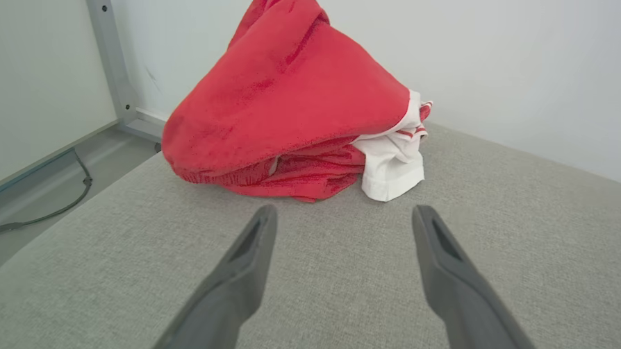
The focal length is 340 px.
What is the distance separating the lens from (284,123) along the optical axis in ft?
0.817

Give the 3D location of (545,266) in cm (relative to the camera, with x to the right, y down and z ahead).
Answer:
(18.2, 7.1, 24.5)

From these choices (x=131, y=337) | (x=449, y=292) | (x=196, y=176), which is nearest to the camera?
(x=449, y=292)

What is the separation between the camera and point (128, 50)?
2.635 feet

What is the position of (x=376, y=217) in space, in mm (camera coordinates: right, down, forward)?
(55, 35, 274)

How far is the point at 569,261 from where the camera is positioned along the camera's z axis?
0.820 feet

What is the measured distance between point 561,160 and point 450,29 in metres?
0.297

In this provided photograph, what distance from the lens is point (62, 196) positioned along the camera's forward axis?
2.455ft

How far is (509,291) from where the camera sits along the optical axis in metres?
0.225

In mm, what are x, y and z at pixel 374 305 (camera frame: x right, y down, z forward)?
(42, 85, 216)

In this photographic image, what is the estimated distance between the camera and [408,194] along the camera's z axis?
29.9cm

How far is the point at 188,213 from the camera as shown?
276mm

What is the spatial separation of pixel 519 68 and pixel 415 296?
0.456m

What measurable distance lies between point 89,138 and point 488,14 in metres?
0.860

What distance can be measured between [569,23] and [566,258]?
384 mm

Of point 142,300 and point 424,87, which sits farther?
point 424,87

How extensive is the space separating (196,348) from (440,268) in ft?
0.175

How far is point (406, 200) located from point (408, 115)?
7.4 cm

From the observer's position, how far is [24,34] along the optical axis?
1.985 feet

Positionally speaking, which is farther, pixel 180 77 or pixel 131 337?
pixel 180 77

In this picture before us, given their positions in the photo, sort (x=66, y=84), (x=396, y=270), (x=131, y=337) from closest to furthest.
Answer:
(x=131, y=337), (x=396, y=270), (x=66, y=84)

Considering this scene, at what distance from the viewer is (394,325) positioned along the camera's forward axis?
0.207 meters
